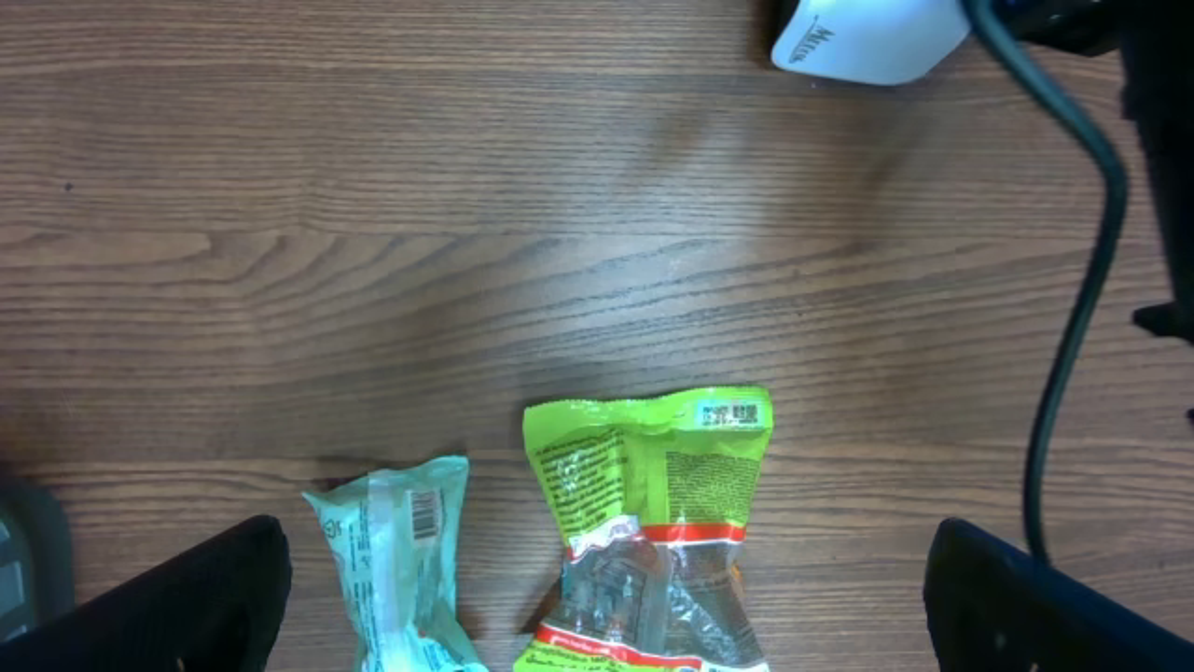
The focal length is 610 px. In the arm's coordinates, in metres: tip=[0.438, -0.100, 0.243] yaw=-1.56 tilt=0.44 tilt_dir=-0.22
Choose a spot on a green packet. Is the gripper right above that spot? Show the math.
Green packet: pixel (387, 514)
Going straight down, the gripper lands at: (549, 384)
Error right in the image ≈ -0.084 m
Error up in the image ≈ -0.064 m
Image right, in the arm's axes = (cos(yaw), sin(yaw)) = (cos(-1.56), sin(-1.56)) = (0.011, -1.000)
Image up, in the arm's axes = (-sin(yaw), cos(yaw)) = (1.000, 0.011)
Move = error right × image right + error up × image up = -0.084 × (0.011, -1.000) + (-0.064) × (1.000, 0.011) = (-0.065, 0.083) m
Goal = tip + move = (0.438, -0.100) + (-0.065, 0.083) = (0.373, -0.017) m
Length of the move = √((-0.065)² + 0.083²) = 0.105 m
Lined up (within 0.02 m)? 0.105 ≥ 0.02, so no
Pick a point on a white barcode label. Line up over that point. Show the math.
White barcode label: pixel (424, 501)
Going straight down, the gripper lands at: (549, 384)
Error right in the image ≈ -0.066 m
Error up in the image ≈ -0.059 m
Image right, in the arm's axes = (cos(yaw), sin(yaw)) = (cos(-1.56), sin(-1.56)) = (0.011, -1.000)
Image up, in the arm's axes = (-sin(yaw), cos(yaw)) = (1.000, 0.011)
Move = error right × image right + error up × image up = -0.066 × (0.011, -1.000) + (-0.059) × (1.000, 0.011) = (-0.060, 0.065) m
Goal = tip + move = (0.438, -0.100) + (-0.060, 0.065) = (0.378, -0.035) m
Length of the move = √((-0.060)² + 0.065²) = 0.088 m
Lined up before the move (within 0.02 m)? 0.088 ≥ 0.02, so no
